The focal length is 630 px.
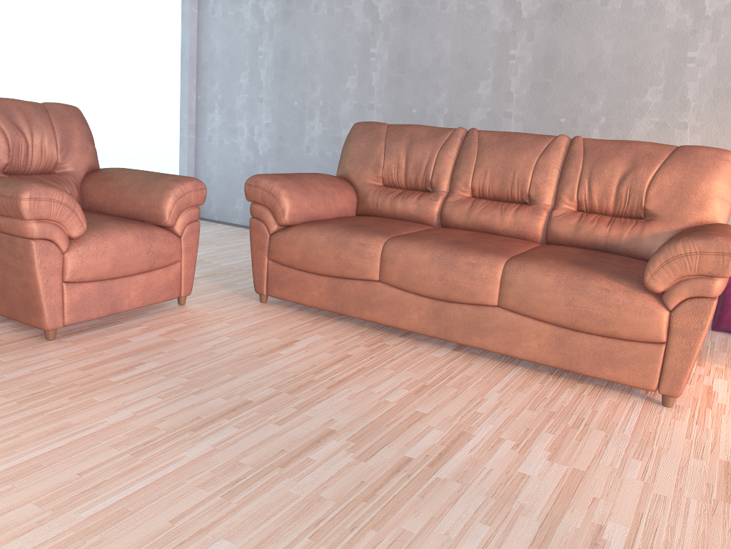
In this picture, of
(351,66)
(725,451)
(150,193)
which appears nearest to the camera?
(725,451)

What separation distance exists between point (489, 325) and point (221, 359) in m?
1.09

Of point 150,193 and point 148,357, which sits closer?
point 148,357

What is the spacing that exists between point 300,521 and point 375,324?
63.3 inches

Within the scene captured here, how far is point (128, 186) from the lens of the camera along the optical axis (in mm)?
3029

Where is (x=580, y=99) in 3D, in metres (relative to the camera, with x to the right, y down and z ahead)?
(1.34, -1.09, 3.95)

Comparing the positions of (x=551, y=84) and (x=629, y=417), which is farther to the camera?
(x=551, y=84)

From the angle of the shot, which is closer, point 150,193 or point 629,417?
point 629,417

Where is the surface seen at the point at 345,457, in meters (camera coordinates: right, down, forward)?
(-0.06, 0.52, 1.80)

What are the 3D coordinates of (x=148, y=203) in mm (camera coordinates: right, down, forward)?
(-1000, -328, 2923)

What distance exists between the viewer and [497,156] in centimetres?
324

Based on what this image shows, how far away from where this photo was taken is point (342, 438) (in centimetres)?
191

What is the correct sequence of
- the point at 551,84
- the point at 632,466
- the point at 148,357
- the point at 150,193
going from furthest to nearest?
1. the point at 551,84
2. the point at 150,193
3. the point at 148,357
4. the point at 632,466

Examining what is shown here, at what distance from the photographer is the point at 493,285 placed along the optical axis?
8.48 feet

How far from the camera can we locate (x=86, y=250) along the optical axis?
2.53 m

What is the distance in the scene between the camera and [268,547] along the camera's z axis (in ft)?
4.58

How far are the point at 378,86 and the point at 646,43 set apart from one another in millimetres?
1807

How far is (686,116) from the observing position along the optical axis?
3.67 m

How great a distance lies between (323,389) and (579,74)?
2.78 meters

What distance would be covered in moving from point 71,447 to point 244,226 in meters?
3.87

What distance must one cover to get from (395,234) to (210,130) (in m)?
3.15

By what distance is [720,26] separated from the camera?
11.6ft

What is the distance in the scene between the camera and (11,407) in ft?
6.35
